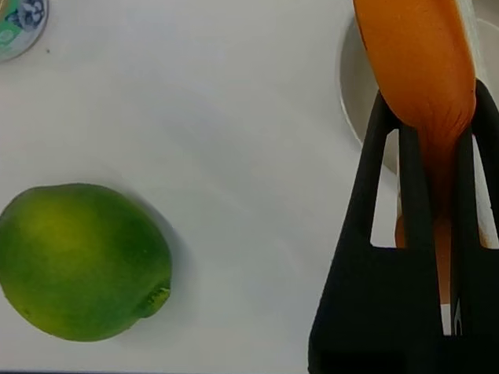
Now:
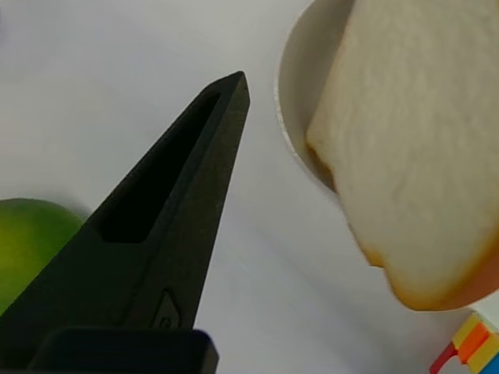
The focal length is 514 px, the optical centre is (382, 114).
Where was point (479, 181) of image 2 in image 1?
moved
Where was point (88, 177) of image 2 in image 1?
[138, 163]
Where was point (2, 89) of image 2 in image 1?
[55, 77]
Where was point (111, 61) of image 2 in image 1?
[158, 51]
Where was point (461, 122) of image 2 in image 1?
moved
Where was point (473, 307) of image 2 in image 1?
out of view
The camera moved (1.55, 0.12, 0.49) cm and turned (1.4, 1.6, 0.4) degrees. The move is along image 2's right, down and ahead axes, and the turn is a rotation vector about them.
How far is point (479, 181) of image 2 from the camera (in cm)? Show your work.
Match in image 1: it moved, so can't triangulate
Estimated depth ≈ 14.0 cm
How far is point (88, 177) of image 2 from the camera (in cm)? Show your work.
Match in image 1: (138, 163)
Lens distortion: small
With the camera's turn undone = (138, 163) rotated by (-1.4, -1.6, -0.4) degrees = (120, 178)
Parallax in x = 120 - 88 = 32 px
Pixels from centre = 120 - 382 = -262 px
Depth = (focal length * move right - pixels from centre * move ahead) / parallax = (514 * 1.55 - (-262) * 0.49) / 32 = (796.7 - (-128.38)) / 32 = 925.08 / 32 = 28.9 cm
